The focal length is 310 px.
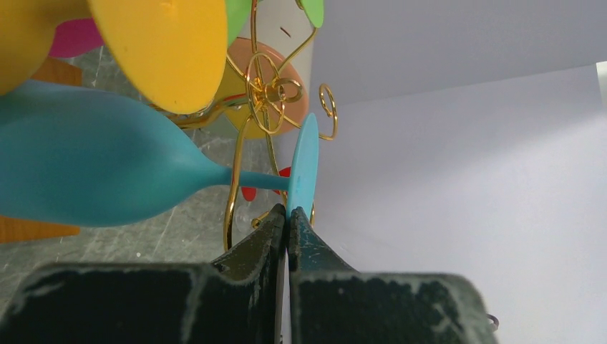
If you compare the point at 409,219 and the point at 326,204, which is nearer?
the point at 409,219

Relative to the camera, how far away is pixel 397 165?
904mm

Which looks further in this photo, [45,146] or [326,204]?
[326,204]

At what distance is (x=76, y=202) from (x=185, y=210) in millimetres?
453

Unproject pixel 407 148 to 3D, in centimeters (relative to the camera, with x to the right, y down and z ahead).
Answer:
(30.8, -7.4, 90.6)

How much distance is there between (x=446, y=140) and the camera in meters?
0.872

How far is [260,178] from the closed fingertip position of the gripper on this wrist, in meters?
0.024

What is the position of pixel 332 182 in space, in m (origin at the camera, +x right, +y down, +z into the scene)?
(0.092, 0.026, 0.961)

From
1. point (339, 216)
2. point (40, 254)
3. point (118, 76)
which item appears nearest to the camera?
point (40, 254)

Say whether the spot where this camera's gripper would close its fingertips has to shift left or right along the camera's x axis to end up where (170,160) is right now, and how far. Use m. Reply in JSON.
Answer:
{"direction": "left", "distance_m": 0.060}

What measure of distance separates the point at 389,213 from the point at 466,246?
0.208m

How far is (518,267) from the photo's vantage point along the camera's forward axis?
2.445ft

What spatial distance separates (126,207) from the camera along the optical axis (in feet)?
0.503

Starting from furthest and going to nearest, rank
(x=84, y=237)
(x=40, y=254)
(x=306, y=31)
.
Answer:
1. (x=306, y=31)
2. (x=84, y=237)
3. (x=40, y=254)

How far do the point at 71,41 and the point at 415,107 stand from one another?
0.881 meters

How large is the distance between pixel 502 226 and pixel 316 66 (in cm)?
63.0

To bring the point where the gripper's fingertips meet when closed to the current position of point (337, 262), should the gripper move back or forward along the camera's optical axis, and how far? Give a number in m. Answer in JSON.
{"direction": "back", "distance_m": 0.069}

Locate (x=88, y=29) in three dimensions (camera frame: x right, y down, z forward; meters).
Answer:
(-0.137, -0.092, 0.195)

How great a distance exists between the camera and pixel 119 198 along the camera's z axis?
0.490 feet

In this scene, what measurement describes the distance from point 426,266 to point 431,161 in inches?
11.38

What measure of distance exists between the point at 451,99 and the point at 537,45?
8.97 inches

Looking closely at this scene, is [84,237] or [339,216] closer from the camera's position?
[84,237]

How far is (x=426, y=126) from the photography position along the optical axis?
0.902m

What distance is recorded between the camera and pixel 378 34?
69.7 cm

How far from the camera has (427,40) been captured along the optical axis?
28.09 inches

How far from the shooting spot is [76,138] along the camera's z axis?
141 mm

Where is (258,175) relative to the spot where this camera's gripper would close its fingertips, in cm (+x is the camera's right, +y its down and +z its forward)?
(-1.7, -1.7, 1.2)
